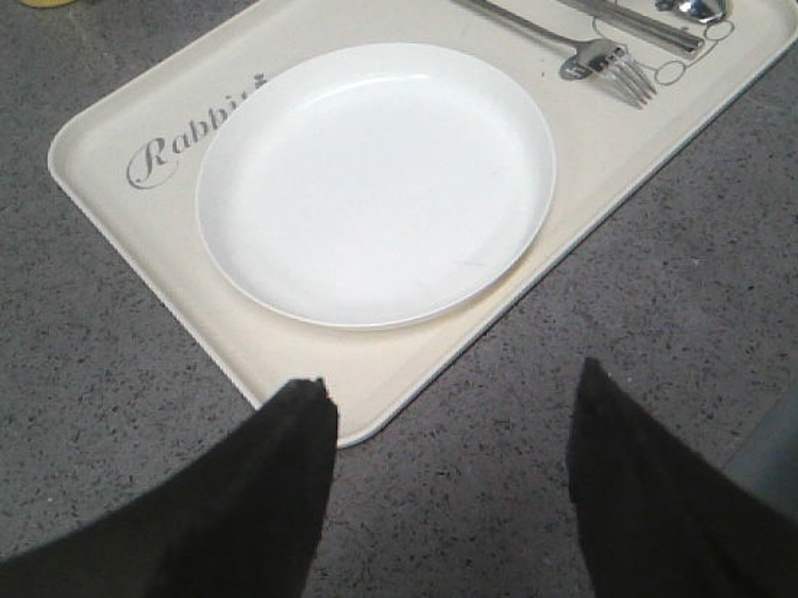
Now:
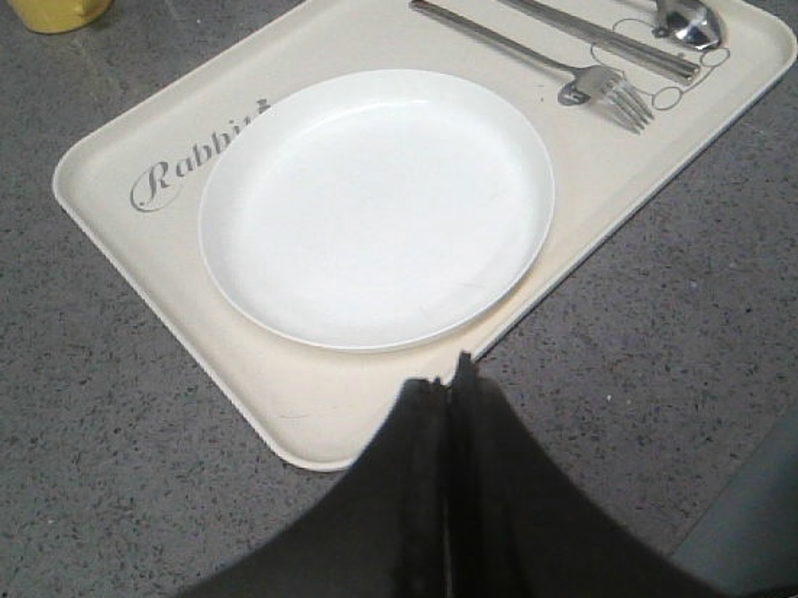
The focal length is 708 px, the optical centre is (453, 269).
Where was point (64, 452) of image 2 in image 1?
[63, 430]
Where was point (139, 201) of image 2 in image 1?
[136, 178]
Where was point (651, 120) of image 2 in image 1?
[653, 95]
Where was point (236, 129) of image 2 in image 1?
[233, 105]
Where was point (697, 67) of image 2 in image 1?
[701, 40]
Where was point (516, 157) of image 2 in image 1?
[516, 133]
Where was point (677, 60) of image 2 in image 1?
[680, 33]
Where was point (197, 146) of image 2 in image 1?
[194, 122]
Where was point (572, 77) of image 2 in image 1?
[574, 51]
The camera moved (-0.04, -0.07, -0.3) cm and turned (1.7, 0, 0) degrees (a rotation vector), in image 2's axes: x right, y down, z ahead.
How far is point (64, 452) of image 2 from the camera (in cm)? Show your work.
In image 1: (63, 430)
Lens distortion: small
With the camera's turn undone = (63, 430) rotated by (-1.7, 0, 0) degrees = (60, 452)
Parallax in x = 60 − 64 = -4 px, too small to triangulate
Depth by eye ≈ 32.4 cm
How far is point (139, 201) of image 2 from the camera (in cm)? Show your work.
In image 1: (136, 178)
Lens distortion: small
With the camera's turn undone = (136, 178) rotated by (-1.7, 0, 0) degrees = (137, 199)
Parallax in x = 137 − 139 = -2 px, too small to triangulate
Depth by eye ≈ 40.4 cm
